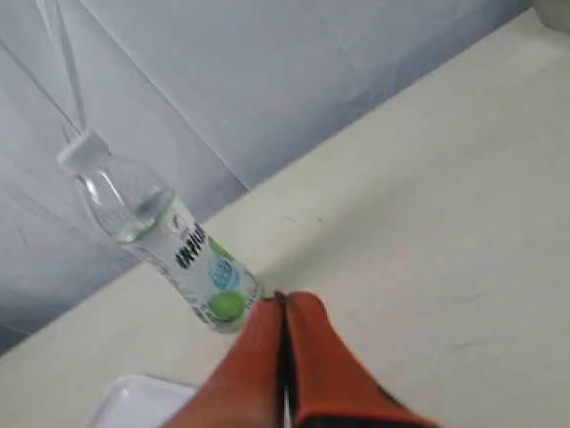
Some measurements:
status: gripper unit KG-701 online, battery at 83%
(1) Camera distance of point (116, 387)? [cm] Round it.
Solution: 53 cm
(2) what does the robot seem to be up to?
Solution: it looks like it may be reaching for the bottle, though it isn't clear from one photo.
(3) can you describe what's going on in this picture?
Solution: a clear plastic bottle with a white cap and a printed label stands on a pale tabletop, seen at a tilt. reddish-orange gripper fingers poke in from the bottom, next to the corner of a white tray-like thing. behind the table there's a greyish sheet or wall with seams in it.
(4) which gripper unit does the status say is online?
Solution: the gripper unit that's online is KG-701.
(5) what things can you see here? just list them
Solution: bottle, table, gripper fingers, white tray-like object, grey backdrop
